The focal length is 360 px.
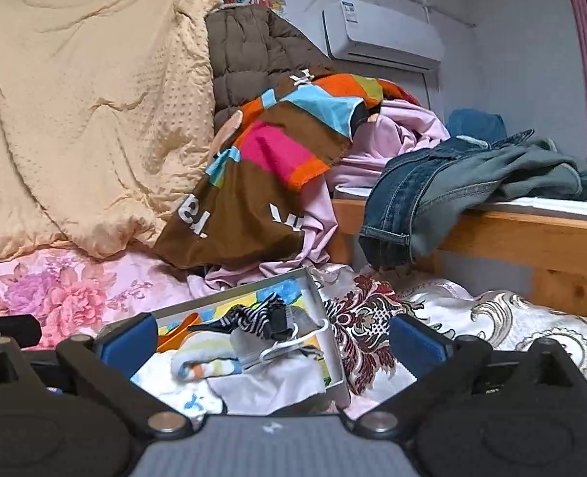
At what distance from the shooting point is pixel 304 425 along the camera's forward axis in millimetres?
57

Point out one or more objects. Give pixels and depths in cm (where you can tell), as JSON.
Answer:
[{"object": "white hanger", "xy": [294, 342]}, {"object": "patterned quilt", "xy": [514, 329], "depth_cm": 29.7}, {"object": "striped cloth", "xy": [250, 320], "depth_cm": 35.0}, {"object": "tray", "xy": [330, 339], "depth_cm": 35.4}]

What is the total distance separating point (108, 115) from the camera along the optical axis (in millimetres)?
939

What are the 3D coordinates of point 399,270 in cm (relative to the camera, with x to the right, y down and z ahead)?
(15.4, 4.7, 50.9)

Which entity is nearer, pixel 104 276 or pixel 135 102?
pixel 104 276

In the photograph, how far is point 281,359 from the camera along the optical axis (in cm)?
33.0

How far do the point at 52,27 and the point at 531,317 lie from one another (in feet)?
4.69

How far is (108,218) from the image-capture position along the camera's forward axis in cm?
68.4

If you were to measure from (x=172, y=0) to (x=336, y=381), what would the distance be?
1309 millimetres

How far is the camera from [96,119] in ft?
3.04

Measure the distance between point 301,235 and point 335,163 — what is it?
0.485 ft

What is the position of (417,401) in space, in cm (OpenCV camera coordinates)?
(2.5, 3.2, 6.4)

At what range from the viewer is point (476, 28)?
234.0cm

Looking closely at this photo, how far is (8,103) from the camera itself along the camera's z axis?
0.76 m

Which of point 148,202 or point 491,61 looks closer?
point 148,202

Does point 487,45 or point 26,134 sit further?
point 487,45

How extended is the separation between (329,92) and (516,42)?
2502 millimetres

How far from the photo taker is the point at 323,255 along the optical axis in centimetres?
64.0
